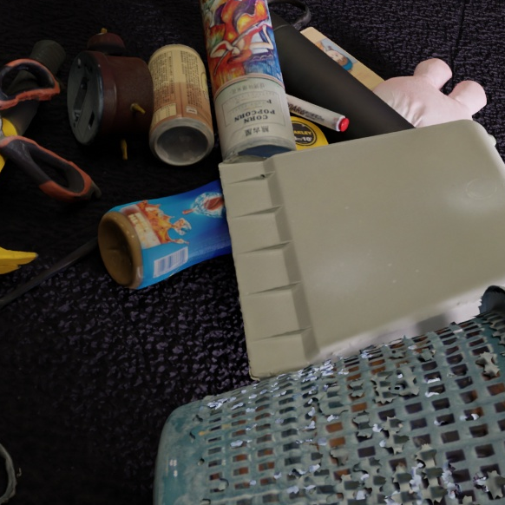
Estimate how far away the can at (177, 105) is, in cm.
74.2
